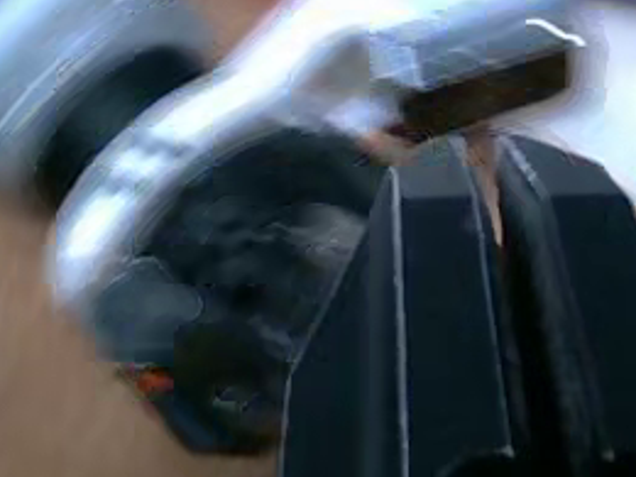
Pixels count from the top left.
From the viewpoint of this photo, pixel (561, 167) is 0.081 m away.
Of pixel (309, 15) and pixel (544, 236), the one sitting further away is pixel (309, 15).
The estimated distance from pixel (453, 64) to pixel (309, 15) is 0.028 m.
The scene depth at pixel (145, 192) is 0.170 m.
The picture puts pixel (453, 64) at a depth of 0.174 m.
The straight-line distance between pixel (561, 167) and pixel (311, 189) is 0.099 m.
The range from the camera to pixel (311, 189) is 0.177 m.
